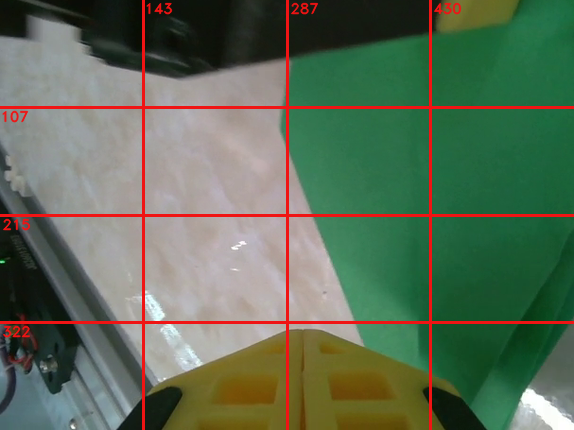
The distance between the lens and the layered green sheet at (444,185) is 10 cm.
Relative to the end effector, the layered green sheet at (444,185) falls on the right.
